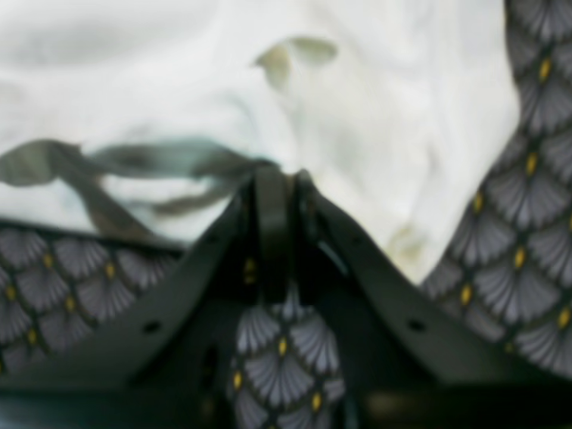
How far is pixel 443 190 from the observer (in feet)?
0.461

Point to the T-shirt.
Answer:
[144, 77]

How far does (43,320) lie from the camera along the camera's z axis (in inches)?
6.87

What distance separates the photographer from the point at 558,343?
0.137m

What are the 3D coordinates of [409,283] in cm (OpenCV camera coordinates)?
(2.6, 1.5, 7.0)

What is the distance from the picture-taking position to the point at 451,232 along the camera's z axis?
0.472ft

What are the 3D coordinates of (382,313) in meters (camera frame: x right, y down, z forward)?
(0.018, 0.018, 0.061)

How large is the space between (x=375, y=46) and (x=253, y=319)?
0.138 metres

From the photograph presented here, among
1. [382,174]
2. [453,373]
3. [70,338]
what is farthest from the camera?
[70,338]

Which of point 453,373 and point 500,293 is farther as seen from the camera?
point 500,293

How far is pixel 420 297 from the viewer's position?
0.066 metres

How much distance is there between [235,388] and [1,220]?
16.0 cm

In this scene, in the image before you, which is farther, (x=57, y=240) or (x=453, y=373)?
(x=57, y=240)

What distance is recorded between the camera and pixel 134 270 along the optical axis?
0.548 ft

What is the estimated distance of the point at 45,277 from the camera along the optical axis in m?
0.177

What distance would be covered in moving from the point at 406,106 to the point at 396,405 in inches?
5.09

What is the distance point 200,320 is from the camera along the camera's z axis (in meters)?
0.066

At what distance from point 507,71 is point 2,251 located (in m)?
0.274
